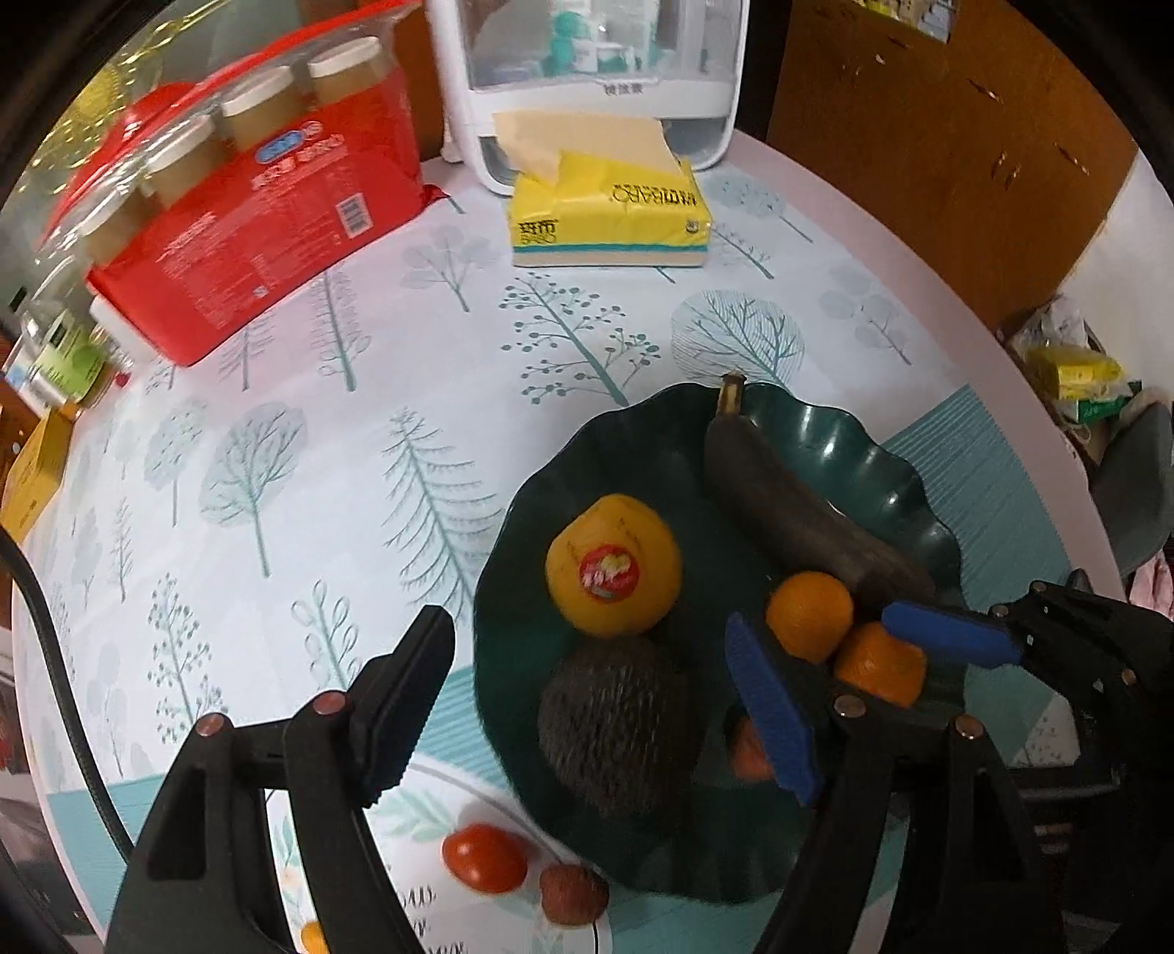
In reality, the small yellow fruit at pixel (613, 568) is 50 millimetres wide.
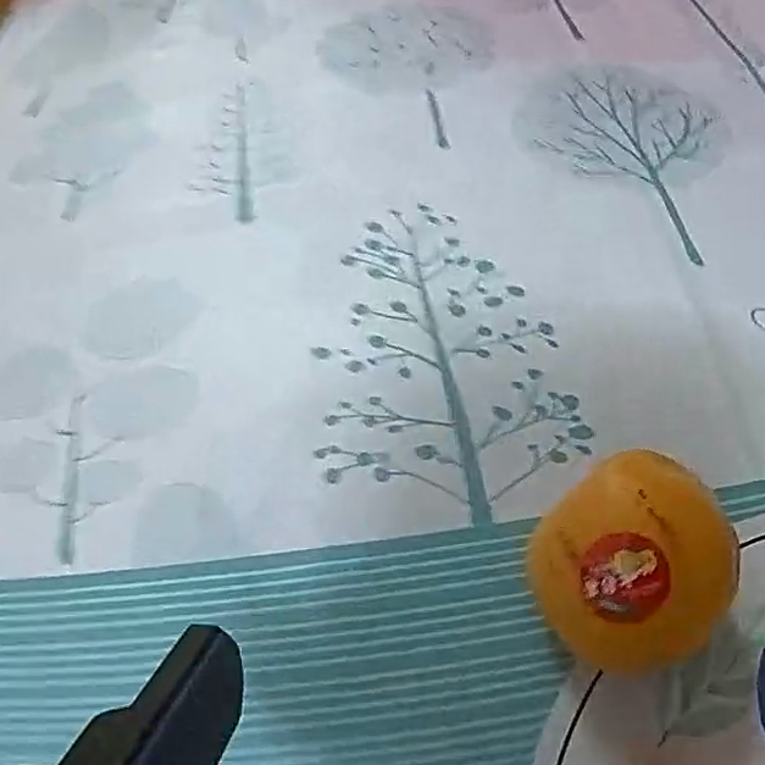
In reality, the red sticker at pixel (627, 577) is 20 millimetres wide.
